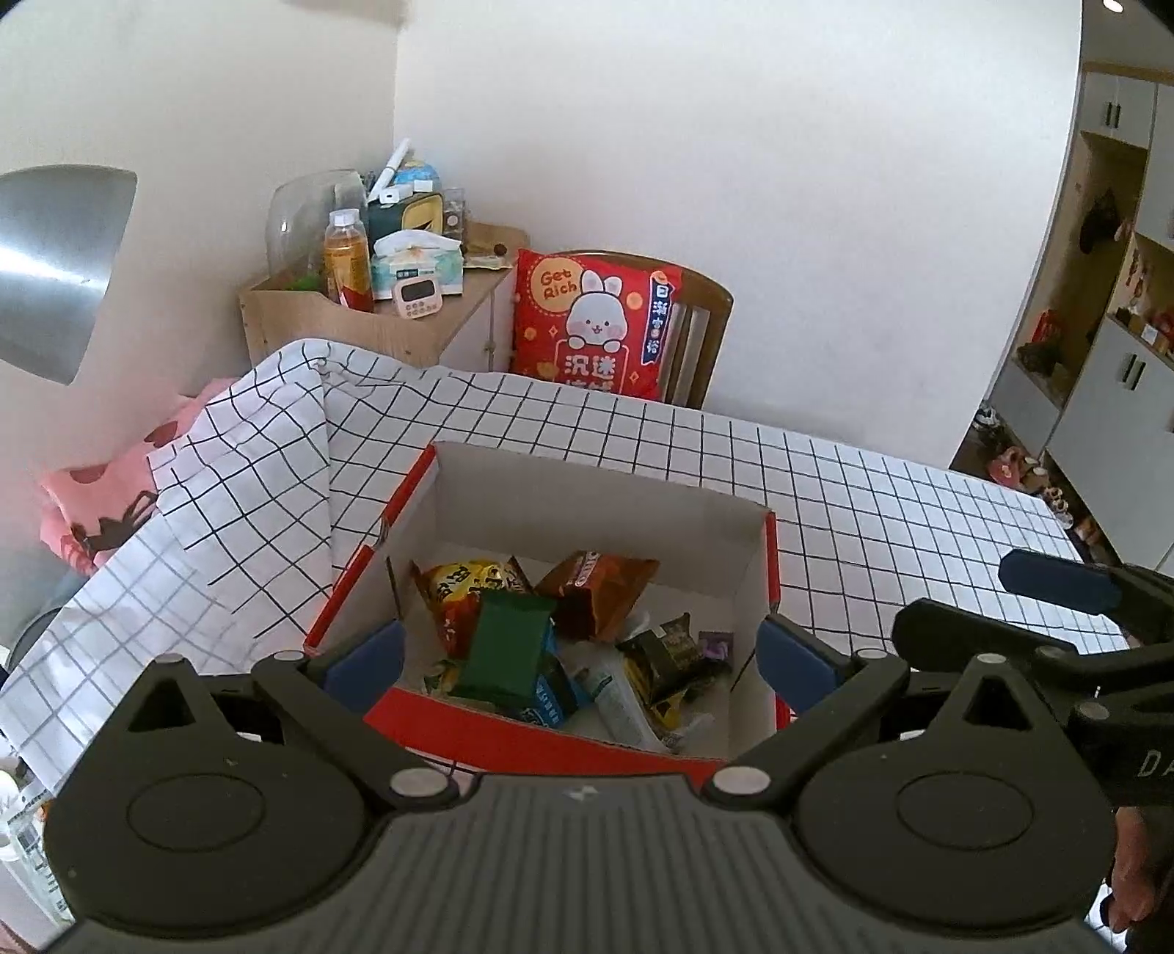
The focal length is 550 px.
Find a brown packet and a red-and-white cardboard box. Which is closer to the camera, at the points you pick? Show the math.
Brown packet: at (596, 588), depth ≈ 38.0 cm
Red-and-white cardboard box: at (470, 501), depth ≈ 45.3 cm
Compare the depths: 38.0 < 45.3
Closer to the camera: brown packet
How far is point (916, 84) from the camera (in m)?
0.775
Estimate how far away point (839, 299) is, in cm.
114.0
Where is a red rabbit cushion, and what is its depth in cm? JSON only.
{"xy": [588, 319], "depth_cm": 110.3}
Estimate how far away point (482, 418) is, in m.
0.643
